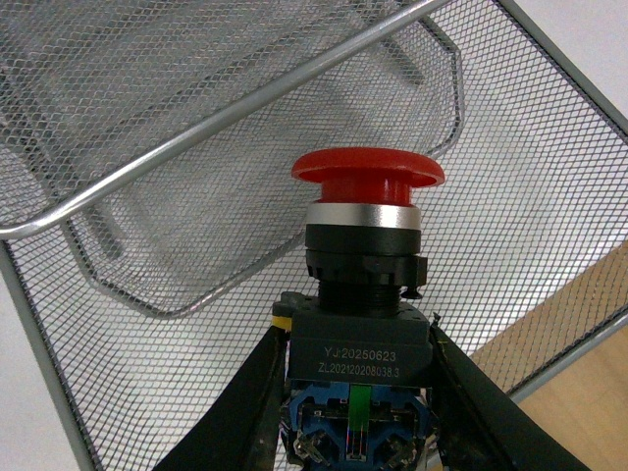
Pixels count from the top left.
(1) How far off is the button seen at (x=365, y=255) from whoever took this picture? Reply in plain English.
Solution: That's 8.6 cm.
(2) Give me the range from the camera to pixel (x=336, y=358). Reply in plain English.
Solution: Maybe 8.4 cm.
(3) Along the viewing direction, how far away is pixel (x=376, y=325)? Reply in plain English.
Solution: That's 8.4 cm.
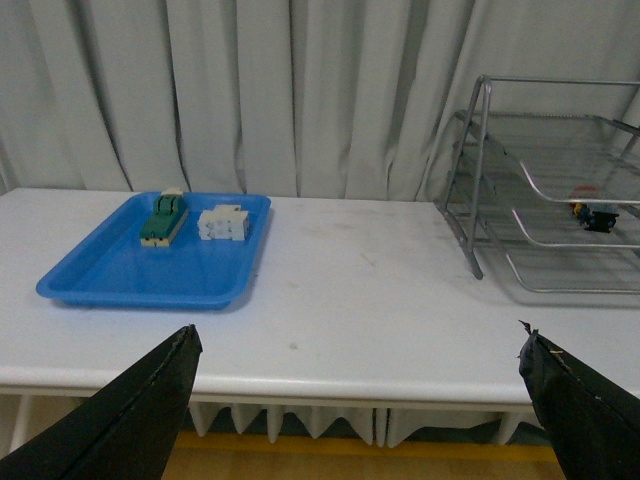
(4) How far off is the button seen at (x=595, y=214) from whoever took this picture? Reply in plain English.
Solution: That's 67.2 cm.
(5) Give me the range from the camera to pixel (x=66, y=148). Reply in plain English.
Solution: Maybe 76.8 cm.
(6) Along the viewing direction, how far away is the rack seen at (x=479, y=131)? Reply in plain English.
Solution: That's 57.2 cm.
